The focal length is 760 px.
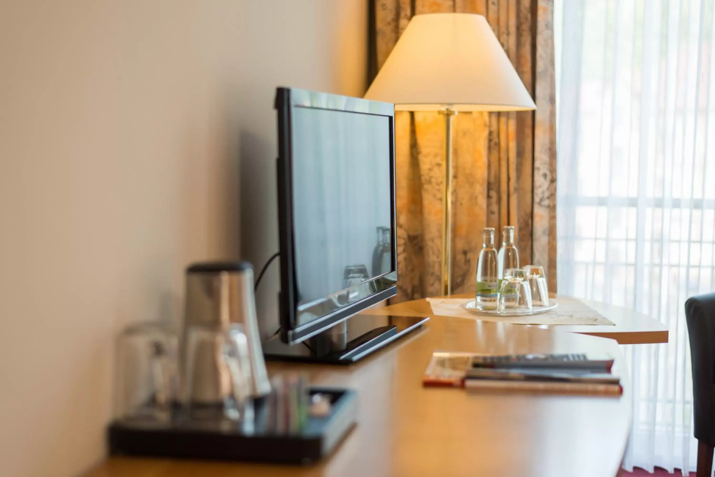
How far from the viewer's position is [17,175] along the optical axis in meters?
0.81

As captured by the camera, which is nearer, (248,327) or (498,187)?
(248,327)

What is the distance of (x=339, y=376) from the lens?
138 cm

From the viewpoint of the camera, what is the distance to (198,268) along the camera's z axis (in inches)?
41.2

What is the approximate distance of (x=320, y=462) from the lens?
95 centimetres

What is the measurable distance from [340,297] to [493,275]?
73 cm

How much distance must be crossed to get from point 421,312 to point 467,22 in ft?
3.03

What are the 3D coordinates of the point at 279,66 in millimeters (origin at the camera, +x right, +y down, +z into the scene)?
(-180, -399, 1771)

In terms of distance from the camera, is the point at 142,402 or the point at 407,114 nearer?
the point at 142,402

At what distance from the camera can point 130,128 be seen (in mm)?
1058

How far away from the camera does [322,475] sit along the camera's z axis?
902mm

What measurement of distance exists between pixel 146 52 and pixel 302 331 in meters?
0.55

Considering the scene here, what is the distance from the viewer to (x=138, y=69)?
1.08 m

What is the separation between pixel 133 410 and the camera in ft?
3.21

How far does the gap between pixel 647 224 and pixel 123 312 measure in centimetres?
246

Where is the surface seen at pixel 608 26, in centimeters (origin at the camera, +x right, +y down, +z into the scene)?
(97, -82, 294)

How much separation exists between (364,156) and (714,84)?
181 cm

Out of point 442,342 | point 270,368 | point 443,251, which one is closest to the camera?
point 270,368

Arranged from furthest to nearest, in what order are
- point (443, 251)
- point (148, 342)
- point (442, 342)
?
point (443, 251)
point (442, 342)
point (148, 342)

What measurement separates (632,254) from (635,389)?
0.55 meters

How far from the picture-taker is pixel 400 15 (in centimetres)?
288

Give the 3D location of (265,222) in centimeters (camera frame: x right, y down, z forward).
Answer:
(-20, -3, 168)

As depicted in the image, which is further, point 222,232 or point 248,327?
point 222,232
